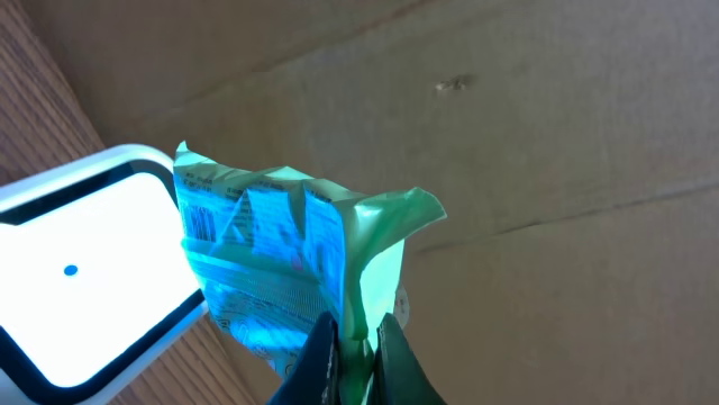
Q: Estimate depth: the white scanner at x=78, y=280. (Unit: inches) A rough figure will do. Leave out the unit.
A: 5
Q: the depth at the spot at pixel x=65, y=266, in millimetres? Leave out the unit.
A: 135
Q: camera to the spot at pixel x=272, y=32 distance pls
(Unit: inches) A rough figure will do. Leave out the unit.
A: 9
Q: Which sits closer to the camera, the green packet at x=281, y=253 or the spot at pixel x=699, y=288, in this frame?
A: green packet at x=281, y=253
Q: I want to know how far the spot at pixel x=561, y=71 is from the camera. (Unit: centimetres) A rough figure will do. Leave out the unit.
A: 20
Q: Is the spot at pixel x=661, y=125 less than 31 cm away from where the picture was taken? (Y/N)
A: Y
